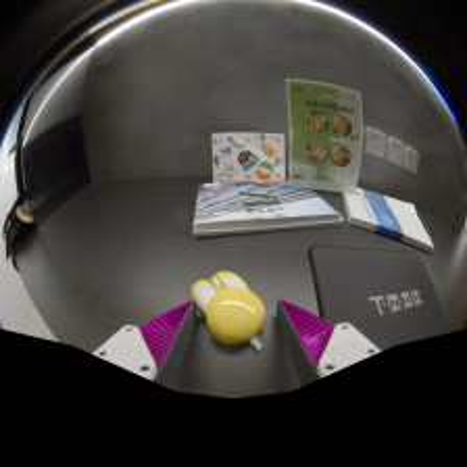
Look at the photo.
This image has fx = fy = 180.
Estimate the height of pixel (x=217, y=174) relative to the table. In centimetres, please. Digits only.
3.1
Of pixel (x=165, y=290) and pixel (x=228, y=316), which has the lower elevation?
pixel (x=165, y=290)
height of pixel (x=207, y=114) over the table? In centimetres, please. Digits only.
21.4
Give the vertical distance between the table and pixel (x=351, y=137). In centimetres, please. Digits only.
18.4
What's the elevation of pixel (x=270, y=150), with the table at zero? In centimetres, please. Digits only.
9.9
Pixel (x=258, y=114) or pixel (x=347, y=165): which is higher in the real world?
pixel (x=258, y=114)
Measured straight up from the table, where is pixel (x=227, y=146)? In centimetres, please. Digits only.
10.9
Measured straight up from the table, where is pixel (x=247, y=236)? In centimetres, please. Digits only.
0.0
